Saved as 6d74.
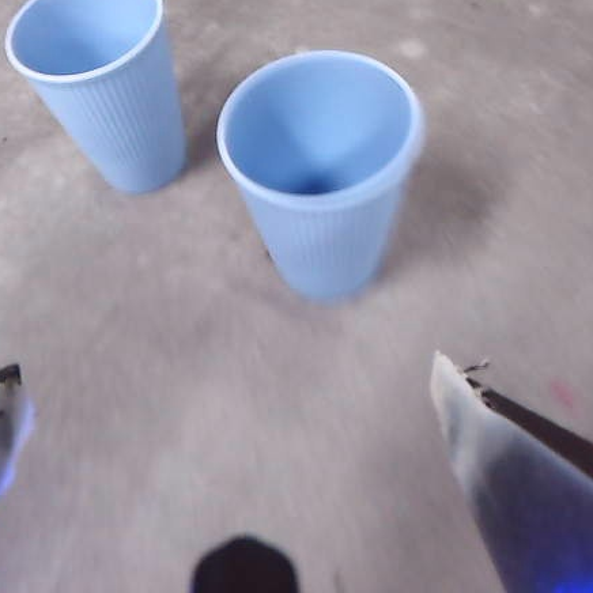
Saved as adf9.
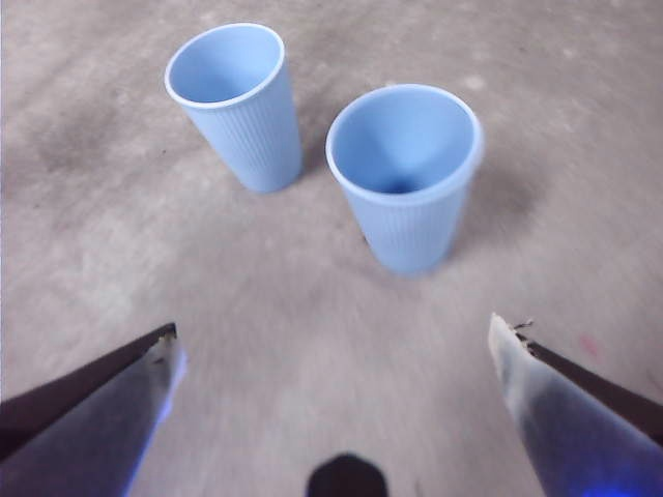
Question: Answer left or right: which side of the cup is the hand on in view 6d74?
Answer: right

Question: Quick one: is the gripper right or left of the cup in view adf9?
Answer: right

